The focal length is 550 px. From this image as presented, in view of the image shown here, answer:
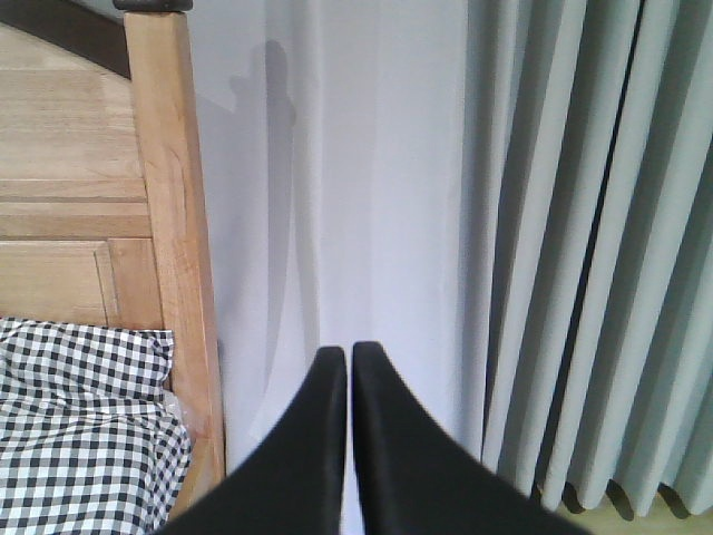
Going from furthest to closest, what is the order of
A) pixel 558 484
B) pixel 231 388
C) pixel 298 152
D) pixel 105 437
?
pixel 558 484, pixel 231 388, pixel 298 152, pixel 105 437

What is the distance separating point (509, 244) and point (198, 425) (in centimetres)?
60.5

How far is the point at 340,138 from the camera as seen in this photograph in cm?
82.8

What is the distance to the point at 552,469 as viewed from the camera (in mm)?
1164

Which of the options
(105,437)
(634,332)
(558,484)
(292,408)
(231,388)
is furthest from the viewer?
(558,484)

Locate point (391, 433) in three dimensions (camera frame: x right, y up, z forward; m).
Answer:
(0.007, -0.028, 0.083)

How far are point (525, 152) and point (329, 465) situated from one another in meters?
0.939

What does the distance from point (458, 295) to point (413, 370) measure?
156 mm

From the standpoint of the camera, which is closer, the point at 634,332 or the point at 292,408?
the point at 292,408

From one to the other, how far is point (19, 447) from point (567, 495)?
115.7 centimetres

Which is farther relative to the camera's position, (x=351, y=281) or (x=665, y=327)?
(x=665, y=327)

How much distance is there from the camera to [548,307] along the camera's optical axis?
1.052 m

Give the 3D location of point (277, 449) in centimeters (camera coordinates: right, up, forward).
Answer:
(-1.0, -2.9, 7.9)

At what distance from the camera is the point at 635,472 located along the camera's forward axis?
1212 millimetres

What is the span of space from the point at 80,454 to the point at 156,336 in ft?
0.607

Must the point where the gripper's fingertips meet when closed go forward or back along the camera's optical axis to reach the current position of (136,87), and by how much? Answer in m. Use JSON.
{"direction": "forward", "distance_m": 0.572}

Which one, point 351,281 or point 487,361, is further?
point 487,361

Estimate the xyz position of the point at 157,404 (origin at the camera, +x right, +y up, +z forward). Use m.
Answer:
(-0.253, -0.216, 0.746)

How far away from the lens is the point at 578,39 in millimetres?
859

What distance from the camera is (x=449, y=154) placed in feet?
2.775

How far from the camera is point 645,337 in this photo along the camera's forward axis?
1.069 meters

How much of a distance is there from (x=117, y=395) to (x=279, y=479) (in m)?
0.742

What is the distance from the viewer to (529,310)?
1094 millimetres

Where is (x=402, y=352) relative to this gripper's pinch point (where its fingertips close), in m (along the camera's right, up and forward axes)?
(0.096, -0.156, 0.820)

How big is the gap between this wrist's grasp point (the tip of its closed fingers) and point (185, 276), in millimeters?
650

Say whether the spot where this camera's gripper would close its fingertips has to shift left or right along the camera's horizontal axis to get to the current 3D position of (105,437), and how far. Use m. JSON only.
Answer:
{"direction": "left", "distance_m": 0.277}

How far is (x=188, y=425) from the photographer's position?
80.6 cm
